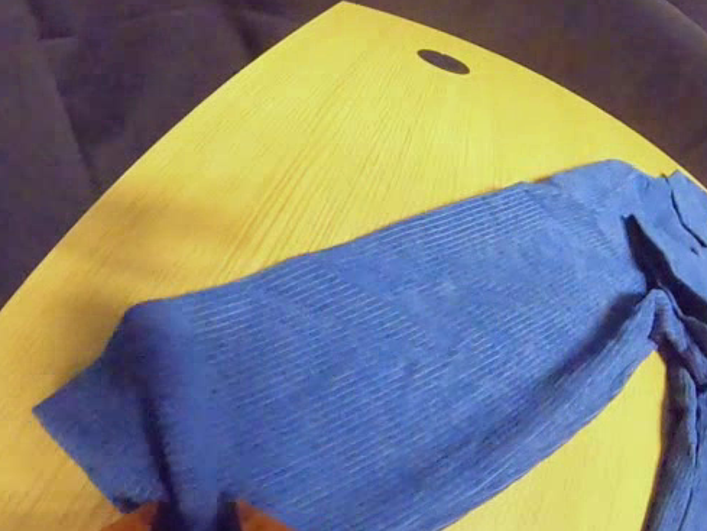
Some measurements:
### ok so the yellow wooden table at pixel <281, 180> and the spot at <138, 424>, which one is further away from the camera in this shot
the yellow wooden table at pixel <281, 180>

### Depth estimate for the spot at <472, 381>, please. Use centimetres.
19.6 centimetres

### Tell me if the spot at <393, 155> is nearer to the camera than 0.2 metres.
no

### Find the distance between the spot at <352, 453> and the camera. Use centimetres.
15.9 centimetres

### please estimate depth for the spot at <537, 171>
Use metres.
0.346 metres

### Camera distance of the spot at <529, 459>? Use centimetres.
17.9 centimetres

